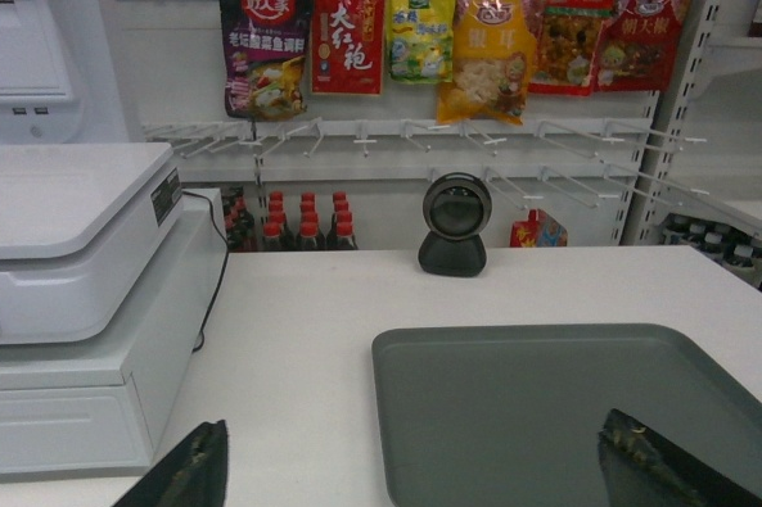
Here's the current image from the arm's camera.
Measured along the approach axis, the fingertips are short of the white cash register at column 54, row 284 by 22.2 cm.
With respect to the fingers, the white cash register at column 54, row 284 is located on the left.
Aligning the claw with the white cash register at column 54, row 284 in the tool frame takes 20.2 cm to the left and 7.9 cm down.
